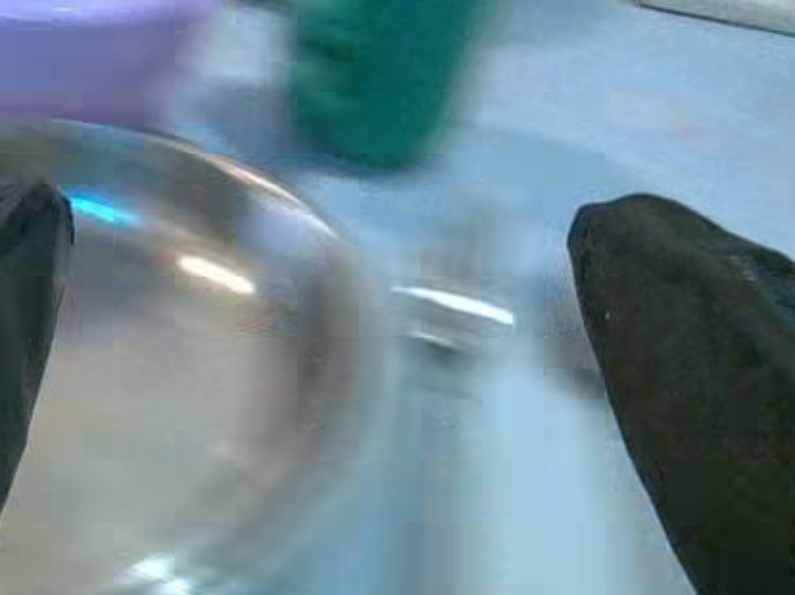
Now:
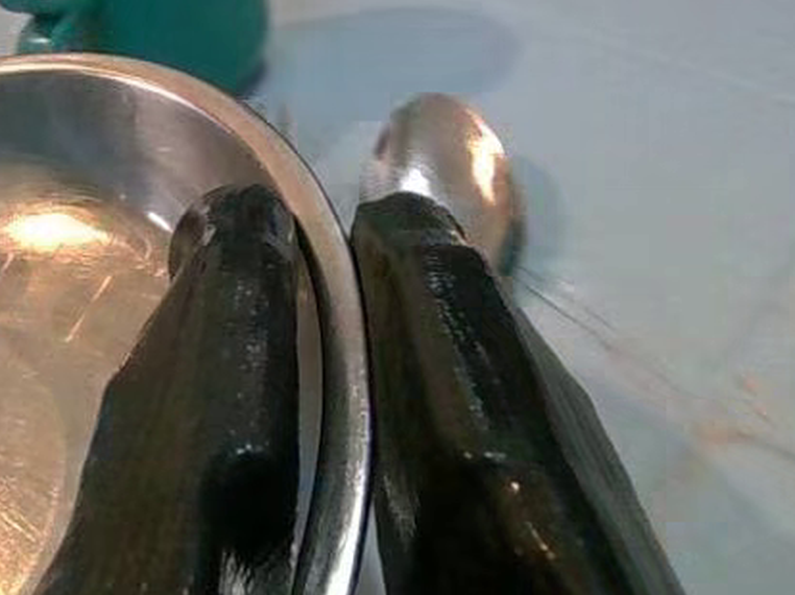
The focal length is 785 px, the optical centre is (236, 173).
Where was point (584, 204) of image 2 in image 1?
hidden
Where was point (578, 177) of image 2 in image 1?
hidden
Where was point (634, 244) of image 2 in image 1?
hidden
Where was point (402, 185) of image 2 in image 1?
hidden
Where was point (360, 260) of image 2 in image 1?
on the gripper
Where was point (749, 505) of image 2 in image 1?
out of view
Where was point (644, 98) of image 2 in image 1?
hidden
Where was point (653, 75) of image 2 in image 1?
hidden
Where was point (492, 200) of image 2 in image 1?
hidden
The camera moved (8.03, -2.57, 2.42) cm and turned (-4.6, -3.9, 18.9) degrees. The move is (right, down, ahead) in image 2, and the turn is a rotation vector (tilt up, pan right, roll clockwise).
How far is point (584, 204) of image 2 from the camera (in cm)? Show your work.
In image 1: hidden, so can't triangulate
Depth ≈ 19.9 cm
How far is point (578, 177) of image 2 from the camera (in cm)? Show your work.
In image 1: hidden, so can't triangulate
Depth ≈ 20.8 cm
